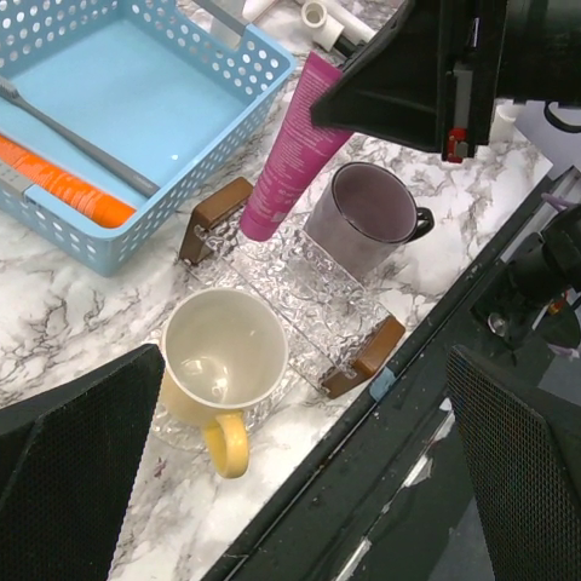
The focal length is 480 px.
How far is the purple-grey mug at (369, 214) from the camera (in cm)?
47.1
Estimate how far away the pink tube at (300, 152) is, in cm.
31.1
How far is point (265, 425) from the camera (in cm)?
39.3
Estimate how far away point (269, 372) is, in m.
0.324
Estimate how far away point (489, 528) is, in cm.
11.5
